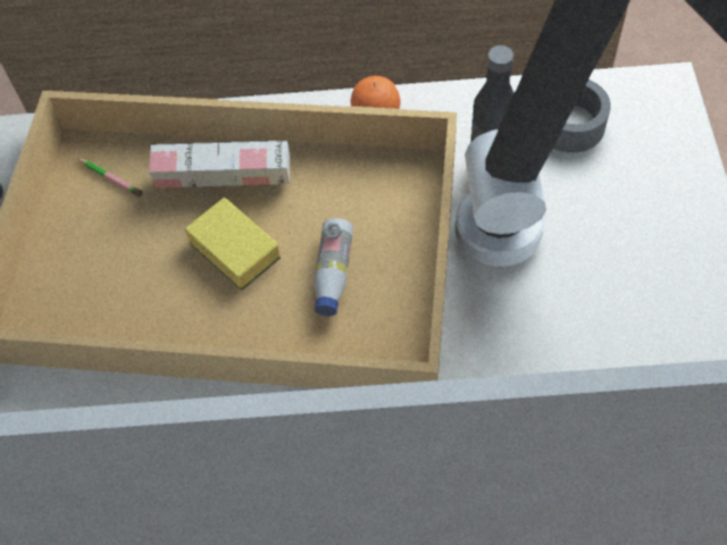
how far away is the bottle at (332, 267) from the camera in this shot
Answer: 4.2 feet.
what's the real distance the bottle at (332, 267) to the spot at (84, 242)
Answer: 1.2 feet.
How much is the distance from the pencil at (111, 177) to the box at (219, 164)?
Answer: 0.6 feet.
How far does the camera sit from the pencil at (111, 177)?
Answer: 4.6 feet.
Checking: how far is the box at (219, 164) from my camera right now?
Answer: 4.4 feet.
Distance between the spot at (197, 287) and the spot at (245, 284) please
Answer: 0.2 feet.
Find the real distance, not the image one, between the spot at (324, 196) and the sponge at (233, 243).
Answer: 0.5 feet.
